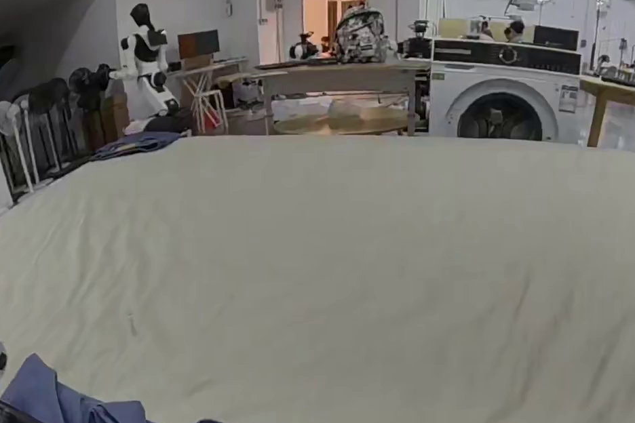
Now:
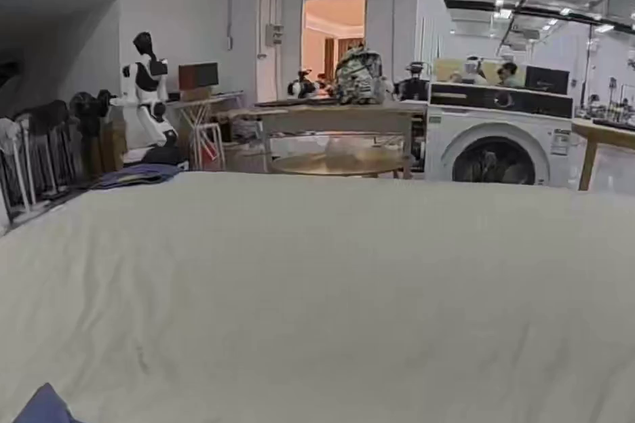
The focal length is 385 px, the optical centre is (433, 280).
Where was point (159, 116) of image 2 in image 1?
[160, 86]
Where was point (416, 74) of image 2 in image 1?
[420, 33]
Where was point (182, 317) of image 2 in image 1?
[174, 280]
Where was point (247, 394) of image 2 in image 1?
[236, 354]
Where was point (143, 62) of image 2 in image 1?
[141, 33]
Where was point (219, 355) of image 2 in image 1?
[209, 316]
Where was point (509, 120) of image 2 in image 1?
[515, 76]
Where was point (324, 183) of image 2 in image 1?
[325, 145]
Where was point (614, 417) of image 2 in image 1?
[619, 379]
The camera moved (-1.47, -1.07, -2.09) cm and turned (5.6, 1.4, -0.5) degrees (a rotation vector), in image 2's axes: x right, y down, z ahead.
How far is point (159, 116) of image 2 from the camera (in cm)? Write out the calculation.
Match in image 1: (160, 86)
Lens distortion: too large to triangulate
Depth by eye ≈ 300.1 cm
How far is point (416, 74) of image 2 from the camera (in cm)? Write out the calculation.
Match in image 1: (420, 33)
Lens distortion: too large to triangulate
Depth by eye ≈ 263.2 cm
